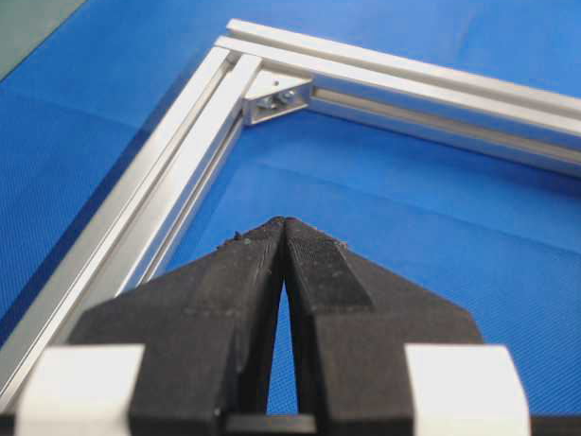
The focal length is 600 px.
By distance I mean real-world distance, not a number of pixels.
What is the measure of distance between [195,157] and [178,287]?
0.18m

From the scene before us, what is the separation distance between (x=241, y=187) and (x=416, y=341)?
22.7 centimetres

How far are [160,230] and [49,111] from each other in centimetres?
13.2

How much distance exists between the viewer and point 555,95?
31.9 cm

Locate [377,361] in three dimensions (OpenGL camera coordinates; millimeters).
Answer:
(10, -16, -69)

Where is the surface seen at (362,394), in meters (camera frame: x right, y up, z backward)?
(0.008, -0.019, -0.065)

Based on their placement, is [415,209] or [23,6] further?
[23,6]

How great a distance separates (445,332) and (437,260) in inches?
8.19

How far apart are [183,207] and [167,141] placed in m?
0.03

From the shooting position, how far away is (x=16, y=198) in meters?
0.28

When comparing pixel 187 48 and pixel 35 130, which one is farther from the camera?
pixel 187 48

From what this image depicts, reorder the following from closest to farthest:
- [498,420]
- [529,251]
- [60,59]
[498,420], [529,251], [60,59]

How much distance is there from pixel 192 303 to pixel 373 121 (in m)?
0.26

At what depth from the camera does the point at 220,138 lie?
0.29 meters

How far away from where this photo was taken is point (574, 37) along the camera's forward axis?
1.329 feet

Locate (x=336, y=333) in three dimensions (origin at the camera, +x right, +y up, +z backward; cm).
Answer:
(0.6, -1.4, -7.4)

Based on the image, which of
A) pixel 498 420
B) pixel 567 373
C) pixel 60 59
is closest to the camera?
pixel 498 420

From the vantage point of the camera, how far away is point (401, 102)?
0.32 meters

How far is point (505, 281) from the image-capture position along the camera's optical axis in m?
0.27

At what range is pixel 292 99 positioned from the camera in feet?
1.04

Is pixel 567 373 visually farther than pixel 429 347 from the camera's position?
Yes

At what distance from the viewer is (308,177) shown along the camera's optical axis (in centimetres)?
30.3

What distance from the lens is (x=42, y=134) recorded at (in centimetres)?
31.1
